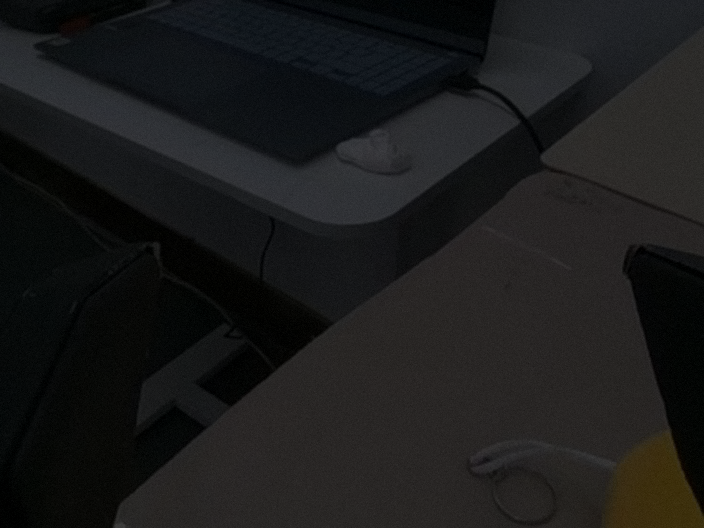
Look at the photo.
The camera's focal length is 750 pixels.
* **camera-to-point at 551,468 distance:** 8.5 inches
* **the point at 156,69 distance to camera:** 24.7 inches
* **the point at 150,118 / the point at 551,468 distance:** 17.4 inches
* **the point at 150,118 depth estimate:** 22.3 inches
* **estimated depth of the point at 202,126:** 21.8 inches
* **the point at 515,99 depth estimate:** 23.9 inches
